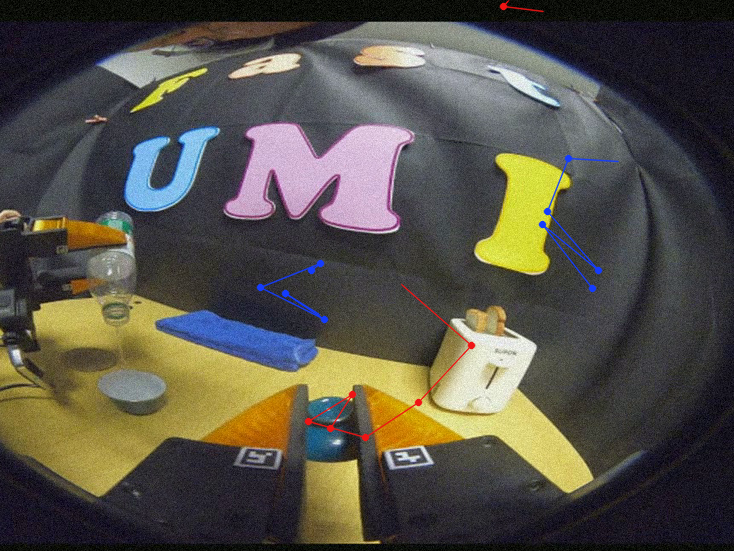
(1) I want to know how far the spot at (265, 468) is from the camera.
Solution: Roughly 55 millimeters.
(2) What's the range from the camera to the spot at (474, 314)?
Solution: About 448 millimeters from the camera.
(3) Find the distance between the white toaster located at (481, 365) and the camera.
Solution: Around 347 millimeters.
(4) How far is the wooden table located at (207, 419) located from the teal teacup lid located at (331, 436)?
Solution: About 249 millimeters, straight-line.
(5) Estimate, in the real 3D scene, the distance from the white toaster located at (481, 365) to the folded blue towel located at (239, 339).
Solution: Roughly 458 millimeters in a straight line.
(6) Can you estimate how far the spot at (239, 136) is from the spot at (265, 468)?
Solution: 732 millimeters or so.
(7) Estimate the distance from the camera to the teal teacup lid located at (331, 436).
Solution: About 103 millimeters.
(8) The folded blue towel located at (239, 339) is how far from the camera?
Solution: It's 504 millimeters away.
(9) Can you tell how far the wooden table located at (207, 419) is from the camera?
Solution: 242 millimeters from the camera.
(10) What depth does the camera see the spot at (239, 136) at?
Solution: Roughly 547 millimeters from the viewpoint.
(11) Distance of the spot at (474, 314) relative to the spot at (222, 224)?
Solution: Approximately 577 millimeters.
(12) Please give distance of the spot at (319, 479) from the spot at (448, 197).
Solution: Just about 556 millimeters.
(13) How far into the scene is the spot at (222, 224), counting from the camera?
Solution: It's roughly 565 millimeters from the lens.
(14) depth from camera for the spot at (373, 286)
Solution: Its depth is about 558 millimeters.
